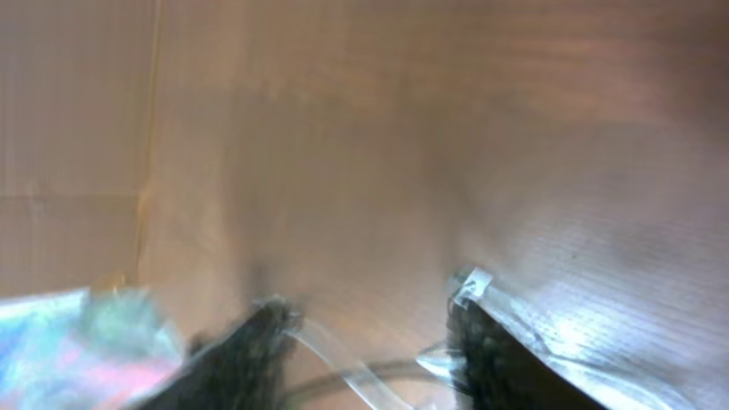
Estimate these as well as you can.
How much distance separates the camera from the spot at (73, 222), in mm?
Roughly 741 millimetres.
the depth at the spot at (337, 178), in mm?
That's 340 millimetres.
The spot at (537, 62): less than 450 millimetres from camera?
yes
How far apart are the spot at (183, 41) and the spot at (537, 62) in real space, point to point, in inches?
That's roughly 24.4 inches.
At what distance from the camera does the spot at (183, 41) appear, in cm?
I'd estimate 63.3 centimetres.
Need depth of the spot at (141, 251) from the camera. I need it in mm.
It's 834 millimetres away.
